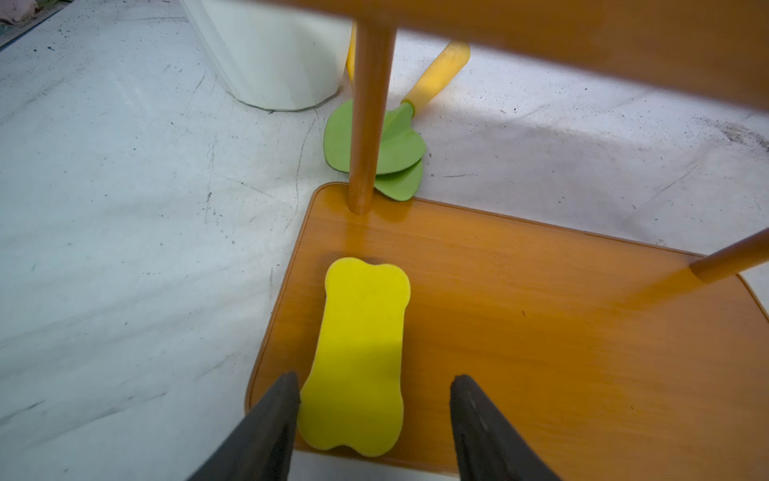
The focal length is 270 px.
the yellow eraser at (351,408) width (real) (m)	0.034
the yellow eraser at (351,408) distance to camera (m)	0.100
